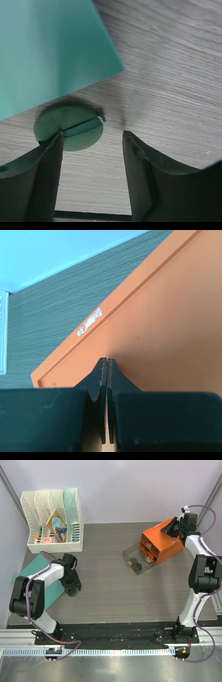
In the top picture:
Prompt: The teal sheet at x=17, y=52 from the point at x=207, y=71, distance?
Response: 11.5 centimetres

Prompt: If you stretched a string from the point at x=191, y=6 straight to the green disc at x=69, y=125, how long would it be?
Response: 10.2 centimetres

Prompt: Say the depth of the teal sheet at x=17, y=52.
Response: 8.5 centimetres

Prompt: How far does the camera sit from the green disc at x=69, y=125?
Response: 13.4 centimetres

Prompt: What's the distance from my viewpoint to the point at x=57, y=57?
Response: 8.8 centimetres

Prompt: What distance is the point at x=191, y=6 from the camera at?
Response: 9.8 centimetres

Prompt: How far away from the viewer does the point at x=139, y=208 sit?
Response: 10.1 centimetres

